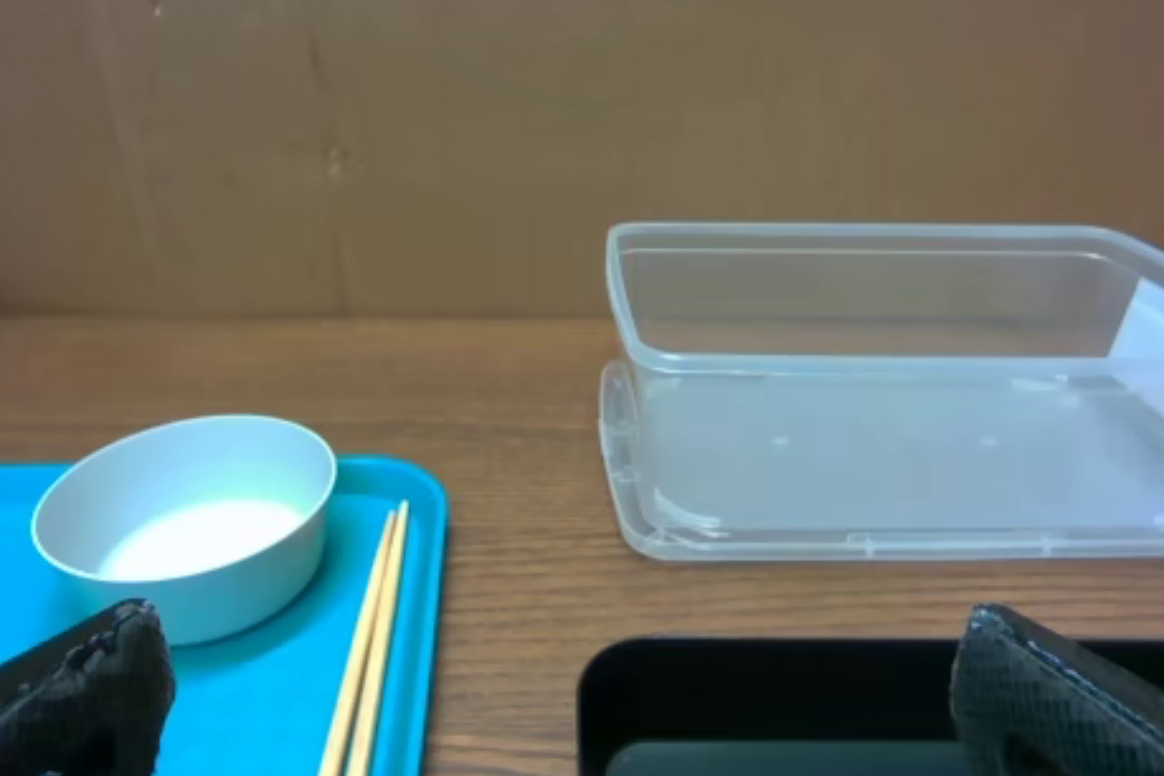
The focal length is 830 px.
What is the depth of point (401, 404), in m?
0.518
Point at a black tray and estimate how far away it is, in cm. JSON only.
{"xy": [721, 718], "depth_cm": 28.7}
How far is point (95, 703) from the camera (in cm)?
8.0
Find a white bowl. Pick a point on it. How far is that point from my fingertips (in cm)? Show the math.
Where the fingertips would meet: at (556, 646), depth ≈ 9.5 cm
White bowl: at (178, 521), depth ≈ 39.5 cm
Ahead = object depth − fingertip depth = 39.5 − 9.5 = 30.0 cm
Right of the fingertips ≈ -18.2 cm
Down from the fingertips ≈ 5.0 cm
Straight-line distance = √(ahead² + right² + down²) = √(30.0² + (-18.2)² + 5.0²) = 35.4 cm
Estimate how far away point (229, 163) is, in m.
0.589
